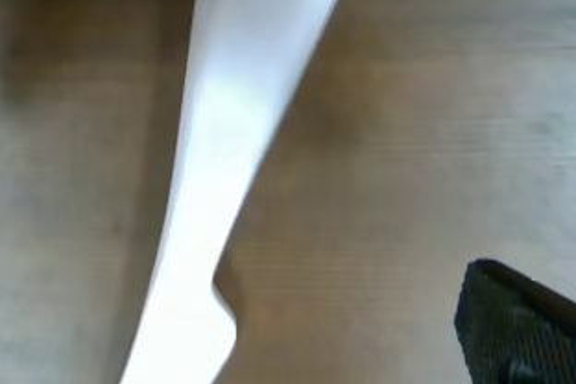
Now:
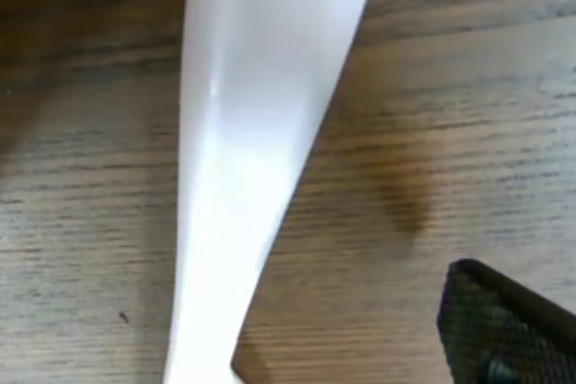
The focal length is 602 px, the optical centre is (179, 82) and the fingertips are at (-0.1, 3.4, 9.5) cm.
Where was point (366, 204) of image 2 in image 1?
[348, 129]
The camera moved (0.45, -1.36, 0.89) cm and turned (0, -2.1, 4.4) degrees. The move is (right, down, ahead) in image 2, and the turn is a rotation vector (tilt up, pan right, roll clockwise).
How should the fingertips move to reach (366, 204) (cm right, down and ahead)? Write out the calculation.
In image 1: (348, 129)
Lens distortion: small
Without the rotation = (348, 129) rotated by (0, 2.1, -4.4) degrees = (375, 115)
Disparity in y = 115 - 204 = -89 px
Pixels from centre = 115 - 82 = 33 px
Depth = (focal length * move down - pixels from centre * move ahead) / disparity = (602 * (-1.36) - 33 * 0.89) / (-89) = (-818.72 - 29.37) / (-89) = -848.09 / (-89) = 9.5 cm
Right of the camera = (x - centre x) * depth / focal length = (366 - 179) * 9.5 / 602 = 3.0 cm
Down from the camera = (y - centre y) * depth / focal length = (204 - 82) * 9.5 / 602 = 1.9 cm
From the fingertips = (right, down, depth) - fingertips = (3.0, 1.9, 9.5) - (-0.1, 3.4, 9.5) = (3.1, -1.5, 0.0) cm
Between the fingers? maybe
